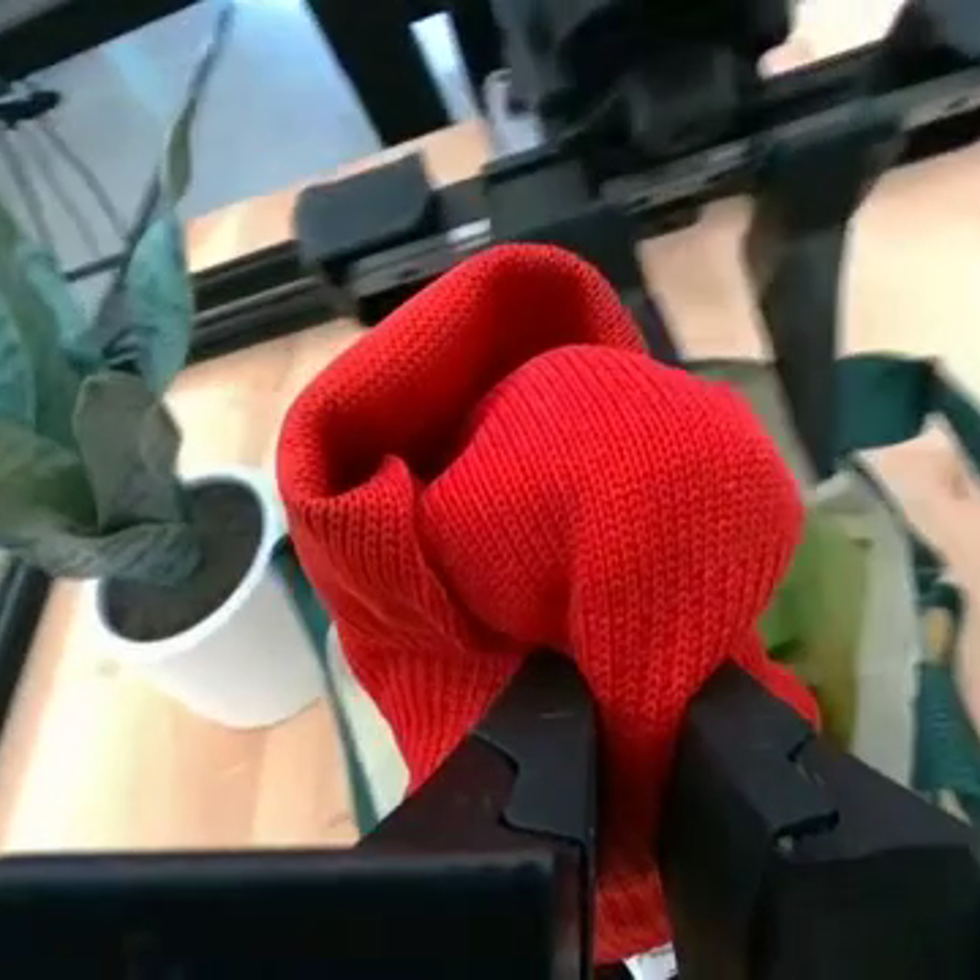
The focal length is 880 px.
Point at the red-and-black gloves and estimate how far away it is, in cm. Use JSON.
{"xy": [553, 556], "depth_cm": 9.1}
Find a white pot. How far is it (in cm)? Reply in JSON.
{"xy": [200, 641], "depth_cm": 33.4}
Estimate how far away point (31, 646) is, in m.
0.47
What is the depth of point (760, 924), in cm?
6.1
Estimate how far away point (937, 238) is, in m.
0.42
